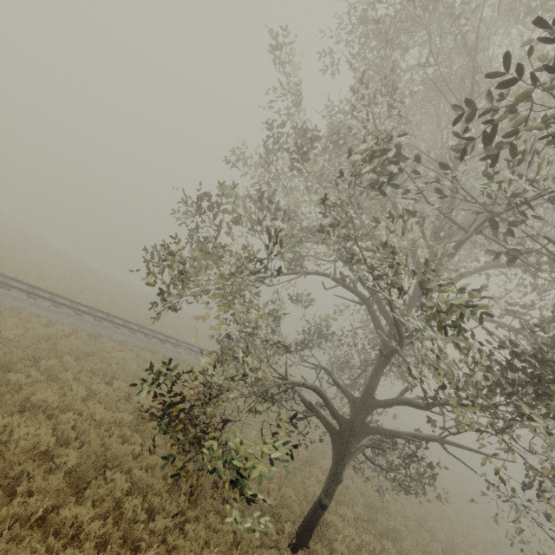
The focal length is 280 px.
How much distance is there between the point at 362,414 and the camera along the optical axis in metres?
8.48

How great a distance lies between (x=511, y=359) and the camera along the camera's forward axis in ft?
16.9

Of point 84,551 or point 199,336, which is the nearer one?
point 84,551

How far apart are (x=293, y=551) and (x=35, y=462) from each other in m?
6.79

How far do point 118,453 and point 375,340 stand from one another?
9544 millimetres

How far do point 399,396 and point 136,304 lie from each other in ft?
88.1

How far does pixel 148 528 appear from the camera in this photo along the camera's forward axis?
5941 millimetres

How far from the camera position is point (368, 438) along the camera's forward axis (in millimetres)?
9766

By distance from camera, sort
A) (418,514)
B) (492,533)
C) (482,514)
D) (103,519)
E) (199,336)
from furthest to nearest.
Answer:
(199,336) > (482,514) > (492,533) > (418,514) > (103,519)

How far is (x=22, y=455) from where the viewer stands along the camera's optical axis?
5574mm

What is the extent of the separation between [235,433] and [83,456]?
3811 mm

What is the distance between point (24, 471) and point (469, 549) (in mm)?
19221

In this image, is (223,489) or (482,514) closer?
(223,489)

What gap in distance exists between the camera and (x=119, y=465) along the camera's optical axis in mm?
6945

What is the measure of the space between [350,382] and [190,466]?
9153 mm

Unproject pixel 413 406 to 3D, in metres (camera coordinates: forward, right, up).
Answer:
(7.74, 3.78, -3.59)

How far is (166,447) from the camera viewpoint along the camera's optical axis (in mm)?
9320

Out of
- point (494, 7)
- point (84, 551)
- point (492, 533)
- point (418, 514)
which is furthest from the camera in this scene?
point (492, 533)

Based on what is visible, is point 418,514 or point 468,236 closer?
point 468,236

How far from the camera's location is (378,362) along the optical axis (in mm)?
9000

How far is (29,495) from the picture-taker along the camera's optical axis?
537 centimetres
